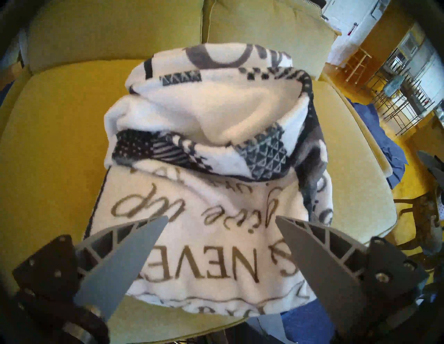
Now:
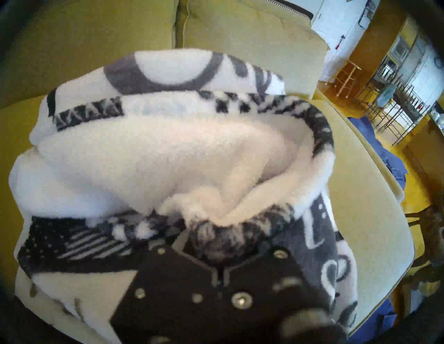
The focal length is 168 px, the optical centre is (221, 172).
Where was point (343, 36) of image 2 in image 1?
[355, 24]
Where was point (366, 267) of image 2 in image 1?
[347, 208]
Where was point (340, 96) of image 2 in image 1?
[350, 81]
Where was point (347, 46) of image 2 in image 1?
[359, 33]
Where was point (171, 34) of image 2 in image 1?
[200, 17]
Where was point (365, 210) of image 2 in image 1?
[350, 169]
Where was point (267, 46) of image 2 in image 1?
[281, 32]
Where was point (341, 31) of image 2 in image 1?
[354, 19]
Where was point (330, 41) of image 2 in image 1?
[342, 26]
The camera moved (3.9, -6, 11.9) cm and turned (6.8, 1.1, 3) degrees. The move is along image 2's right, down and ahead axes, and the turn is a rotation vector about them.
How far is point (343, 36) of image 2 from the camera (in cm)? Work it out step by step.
In image 1: (355, 24)
Lens distortion: too large to triangulate
Depth by eye ≈ 216.5 cm
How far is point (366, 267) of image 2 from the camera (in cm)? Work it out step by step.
In image 1: (347, 208)
Lens distortion: too large to triangulate
Depth by eye ≈ 25.5 cm
